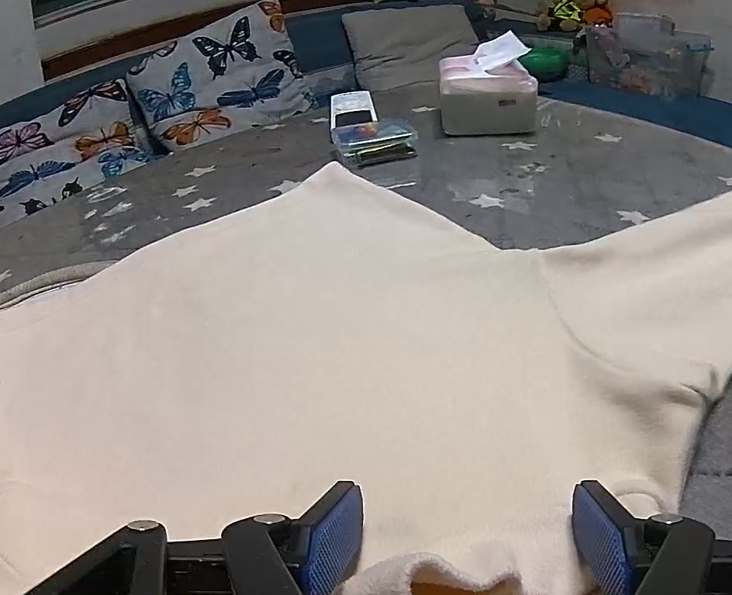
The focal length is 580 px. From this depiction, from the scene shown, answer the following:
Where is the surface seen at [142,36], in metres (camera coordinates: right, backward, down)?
(-0.952, -2.057, -1.066)

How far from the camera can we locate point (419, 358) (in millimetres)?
227

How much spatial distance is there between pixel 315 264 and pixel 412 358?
10.3cm

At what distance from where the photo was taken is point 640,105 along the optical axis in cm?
170.6

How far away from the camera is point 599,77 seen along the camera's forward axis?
1970mm

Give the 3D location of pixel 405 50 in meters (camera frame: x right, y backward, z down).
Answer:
(0.131, -2.224, -1.027)

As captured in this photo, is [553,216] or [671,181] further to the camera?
[671,181]

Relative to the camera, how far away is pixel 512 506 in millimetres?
156

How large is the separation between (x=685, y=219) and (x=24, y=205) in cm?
173.5

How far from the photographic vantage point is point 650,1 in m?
1.897

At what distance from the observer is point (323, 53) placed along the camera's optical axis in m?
2.169

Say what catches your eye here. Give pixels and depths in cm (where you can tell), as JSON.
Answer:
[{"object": "tissue box", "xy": [488, 99], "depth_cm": 48.2}, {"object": "small clear box", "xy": [376, 138]}]

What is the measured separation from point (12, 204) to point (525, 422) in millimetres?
1764

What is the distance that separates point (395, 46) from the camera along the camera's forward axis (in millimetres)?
2215

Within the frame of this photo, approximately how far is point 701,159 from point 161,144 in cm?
183.7

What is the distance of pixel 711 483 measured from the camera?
15.8 centimetres

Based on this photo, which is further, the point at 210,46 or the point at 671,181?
the point at 210,46

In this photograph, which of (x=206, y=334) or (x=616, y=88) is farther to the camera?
(x=616, y=88)
